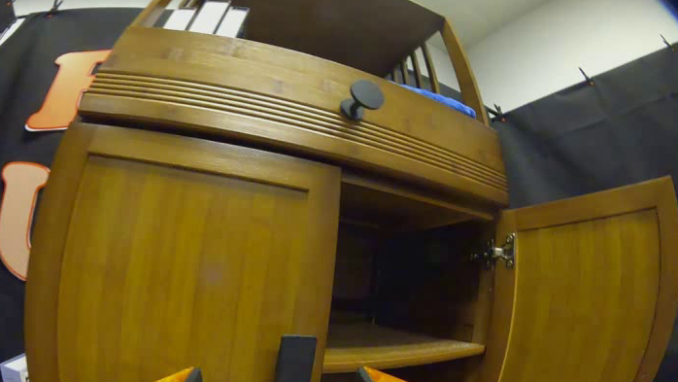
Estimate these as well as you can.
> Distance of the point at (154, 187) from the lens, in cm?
~22.9 cm
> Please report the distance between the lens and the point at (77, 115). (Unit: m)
~0.209 m
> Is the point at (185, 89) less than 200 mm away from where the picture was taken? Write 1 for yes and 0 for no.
0
